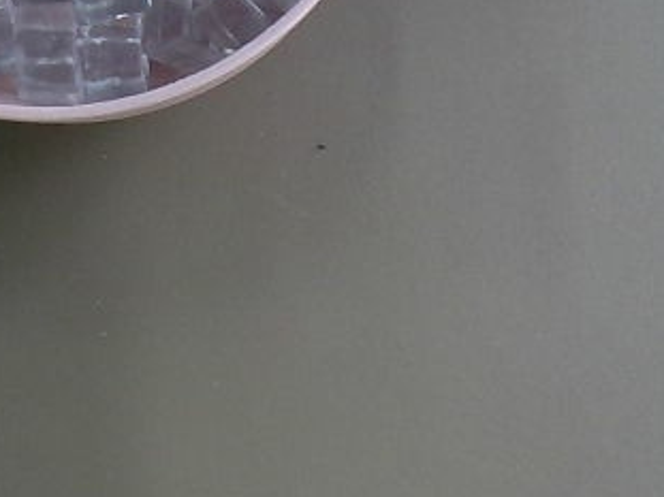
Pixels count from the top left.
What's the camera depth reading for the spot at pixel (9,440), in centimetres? 35.1 cm.
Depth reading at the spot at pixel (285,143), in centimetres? 36.5 cm.
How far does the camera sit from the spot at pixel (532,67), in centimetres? 37.2 cm.
